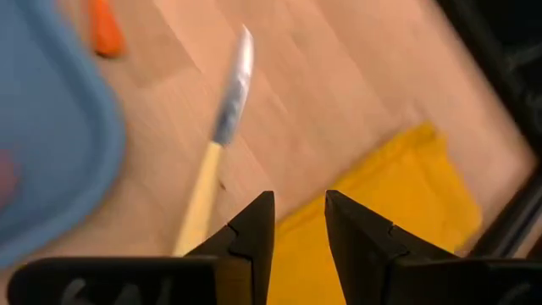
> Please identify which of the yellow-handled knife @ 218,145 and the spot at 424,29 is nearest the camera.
The yellow-handled knife @ 218,145
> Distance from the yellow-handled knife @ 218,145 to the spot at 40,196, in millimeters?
Around 116 millimeters
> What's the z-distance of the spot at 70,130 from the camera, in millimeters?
Around 180 millimeters
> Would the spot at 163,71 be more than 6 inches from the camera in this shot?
Yes
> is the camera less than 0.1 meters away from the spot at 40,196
No
